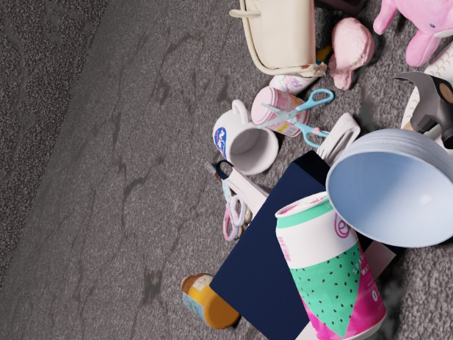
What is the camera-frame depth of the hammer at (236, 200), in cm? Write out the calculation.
Edge pixels: (219, 160), (238, 237)
Real span across the view: about 14.3 cm
Apparent span = sqrt((238 - 219)^2 + (237 - 160)^2) = 79 px
Focal length: about 670 px
Depth = focal length * real span / apparent span = 670 * 14.3 / 79 = 121.3 cm
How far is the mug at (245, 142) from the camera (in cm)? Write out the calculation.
Edge pixels: (219, 117), (271, 166)
Real span across the view: about 12.3 cm
Apparent span = sqrt((271 - 219)^2 + (166 - 117)^2) = 71 px
Depth = focal length * real span / apparent span = 670 * 12.3 / 71 = 116.1 cm
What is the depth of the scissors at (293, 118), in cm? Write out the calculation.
Edge pixels: (260, 102), (329, 102)
Real span across the view: about 10.7 cm
Apparent span = 329 - 260 = 69 px
Depth = focal length * real span / apparent span = 670 * 10.7 / 69 = 103.9 cm
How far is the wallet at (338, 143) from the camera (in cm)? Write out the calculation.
Edge pixels: (355, 119), (320, 158)
Real span across the view: about 7.3 cm
Apparent span = sqrt((355 - 320)^2 + (158 - 119)^2) = 52 px
Depth = focal length * real span / apparent span = 670 * 7.3 / 52 = 94.1 cm
